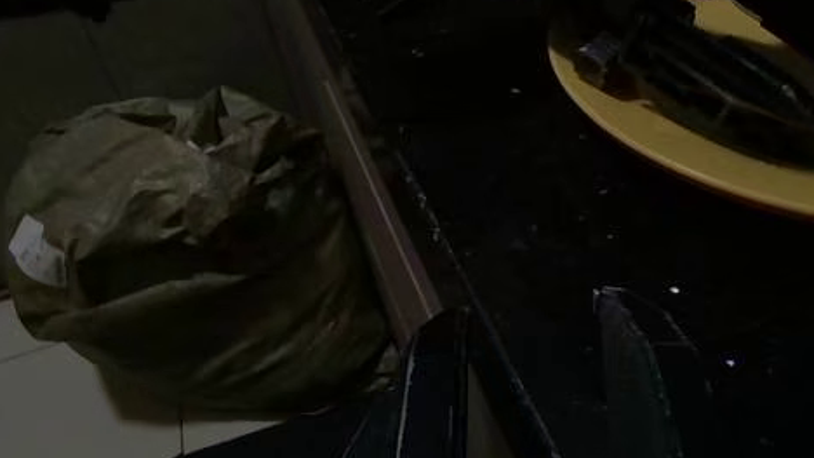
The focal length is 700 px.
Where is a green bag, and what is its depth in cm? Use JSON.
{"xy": [186, 246], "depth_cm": 92.6}
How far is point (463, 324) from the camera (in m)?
0.099
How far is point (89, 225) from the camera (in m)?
0.911
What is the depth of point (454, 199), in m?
0.226
